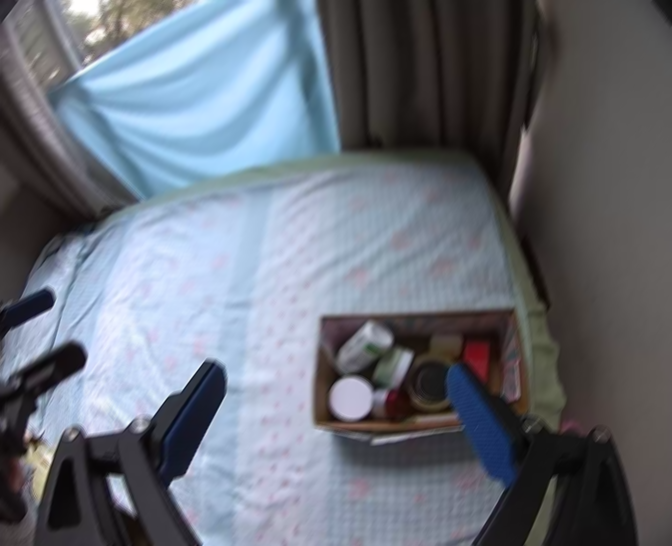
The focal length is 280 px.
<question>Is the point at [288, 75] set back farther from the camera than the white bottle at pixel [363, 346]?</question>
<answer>yep</answer>
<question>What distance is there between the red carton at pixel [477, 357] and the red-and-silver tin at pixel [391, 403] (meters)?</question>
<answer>0.159</answer>
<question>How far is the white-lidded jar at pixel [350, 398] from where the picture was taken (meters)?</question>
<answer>0.395</answer>
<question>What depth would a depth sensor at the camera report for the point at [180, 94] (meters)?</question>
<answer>0.752</answer>
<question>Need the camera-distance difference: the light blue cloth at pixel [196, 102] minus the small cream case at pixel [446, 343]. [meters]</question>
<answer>0.361</answer>
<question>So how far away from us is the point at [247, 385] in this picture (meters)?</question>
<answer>0.490</answer>
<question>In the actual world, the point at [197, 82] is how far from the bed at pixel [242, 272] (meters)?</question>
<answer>0.714</answer>
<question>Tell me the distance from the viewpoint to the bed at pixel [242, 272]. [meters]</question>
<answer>0.625</answer>
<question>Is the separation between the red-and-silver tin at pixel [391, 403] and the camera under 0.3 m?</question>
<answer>nope</answer>
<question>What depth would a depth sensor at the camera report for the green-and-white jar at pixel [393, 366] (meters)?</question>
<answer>0.401</answer>
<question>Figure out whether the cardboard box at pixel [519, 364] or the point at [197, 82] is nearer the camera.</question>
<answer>cardboard box at pixel [519, 364]</answer>
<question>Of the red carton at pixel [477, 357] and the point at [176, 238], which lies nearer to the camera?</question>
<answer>red carton at pixel [477, 357]</answer>
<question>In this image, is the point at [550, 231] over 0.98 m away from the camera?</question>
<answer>nope</answer>
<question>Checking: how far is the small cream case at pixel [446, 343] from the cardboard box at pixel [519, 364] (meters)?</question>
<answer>0.132</answer>
